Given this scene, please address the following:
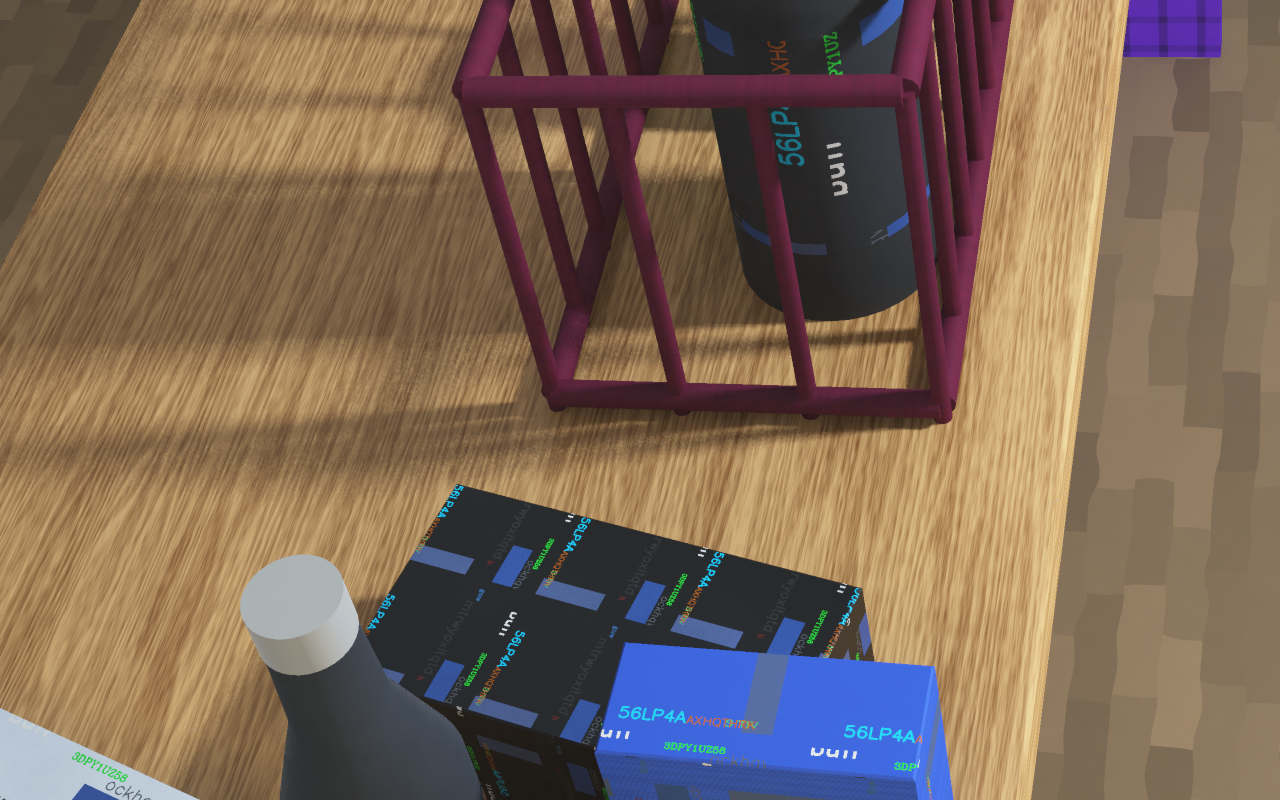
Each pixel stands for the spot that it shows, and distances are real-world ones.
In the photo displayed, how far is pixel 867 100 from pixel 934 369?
14.4 cm

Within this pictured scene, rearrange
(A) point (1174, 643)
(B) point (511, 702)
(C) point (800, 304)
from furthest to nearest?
(A) point (1174, 643) > (C) point (800, 304) > (B) point (511, 702)

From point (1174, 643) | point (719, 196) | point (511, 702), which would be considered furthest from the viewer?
point (1174, 643)

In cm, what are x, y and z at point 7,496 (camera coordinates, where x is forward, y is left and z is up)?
(106.0, 27.4, -4.2)

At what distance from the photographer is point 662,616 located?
876 mm

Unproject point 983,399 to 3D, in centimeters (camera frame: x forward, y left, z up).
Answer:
(100.1, -14.1, 0.0)

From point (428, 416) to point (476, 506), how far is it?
13.0 cm

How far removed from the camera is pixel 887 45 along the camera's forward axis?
952mm

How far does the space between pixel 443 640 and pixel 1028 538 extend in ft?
0.766

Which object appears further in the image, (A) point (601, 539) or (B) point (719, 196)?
(B) point (719, 196)

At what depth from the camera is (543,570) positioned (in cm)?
89.9

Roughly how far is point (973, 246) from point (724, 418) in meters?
0.133

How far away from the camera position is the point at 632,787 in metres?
0.737

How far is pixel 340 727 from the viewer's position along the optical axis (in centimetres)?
70.9

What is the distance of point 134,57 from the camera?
1.257 metres

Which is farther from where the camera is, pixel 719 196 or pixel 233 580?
pixel 719 196

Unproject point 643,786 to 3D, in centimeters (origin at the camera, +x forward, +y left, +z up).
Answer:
(73.5, -0.1, -11.6)

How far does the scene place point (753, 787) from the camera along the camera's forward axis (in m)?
0.722

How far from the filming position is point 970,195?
1.033 meters

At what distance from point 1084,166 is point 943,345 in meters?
0.163

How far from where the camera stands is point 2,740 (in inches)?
37.27

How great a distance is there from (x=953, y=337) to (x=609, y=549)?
19.5cm
